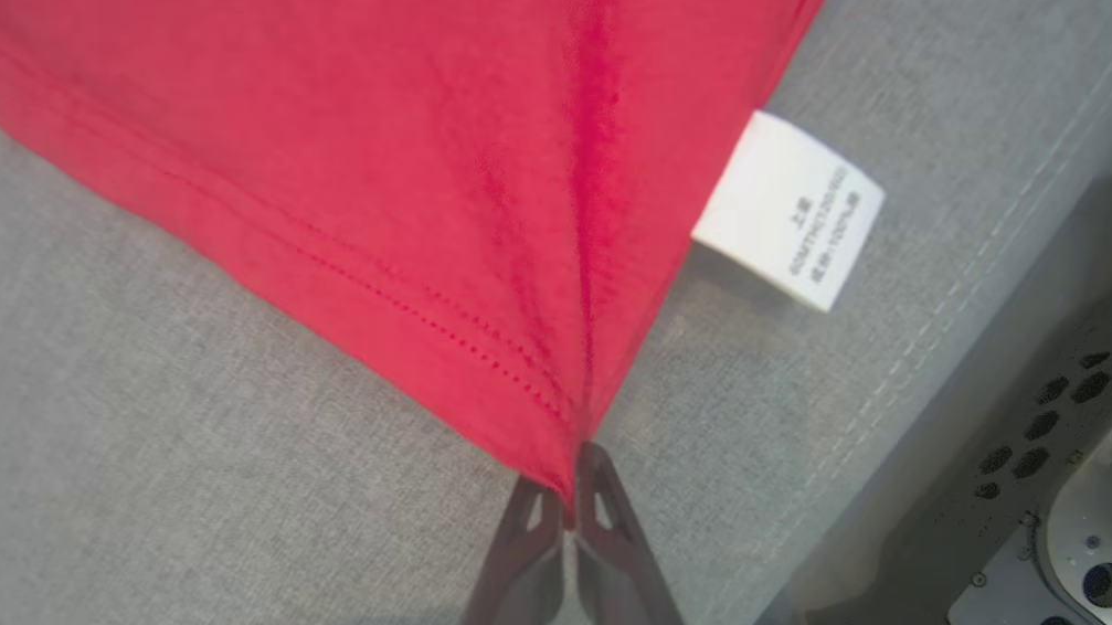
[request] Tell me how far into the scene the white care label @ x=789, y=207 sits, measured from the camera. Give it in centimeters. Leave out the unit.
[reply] 10.1
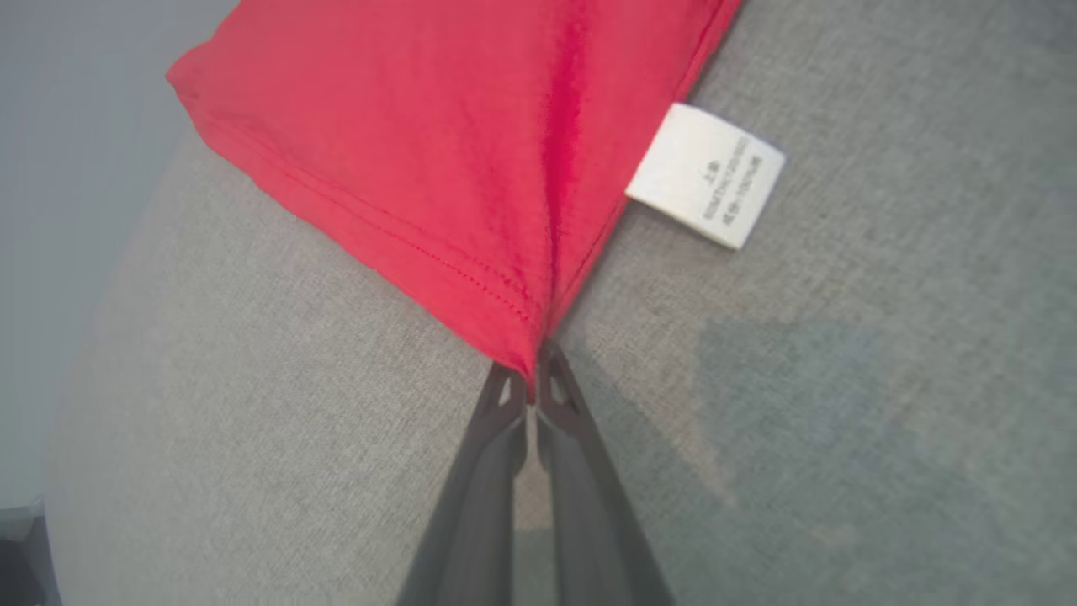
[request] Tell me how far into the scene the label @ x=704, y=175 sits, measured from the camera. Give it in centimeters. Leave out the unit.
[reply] 9.8
